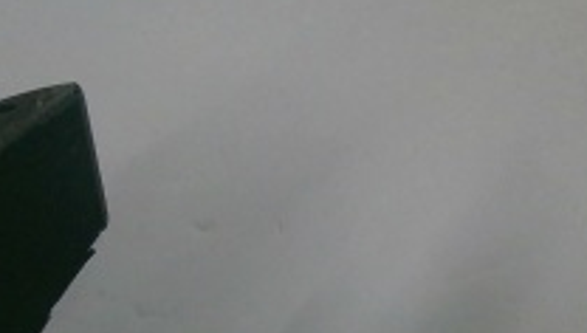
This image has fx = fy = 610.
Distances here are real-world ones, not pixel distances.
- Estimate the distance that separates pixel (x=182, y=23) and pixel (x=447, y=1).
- roughly 8.8 centimetres
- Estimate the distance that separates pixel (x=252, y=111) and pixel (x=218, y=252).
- roughly 4.3 centimetres
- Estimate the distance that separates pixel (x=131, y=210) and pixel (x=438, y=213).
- roughly 7.7 centimetres
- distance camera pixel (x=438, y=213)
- roughly 15.9 centimetres
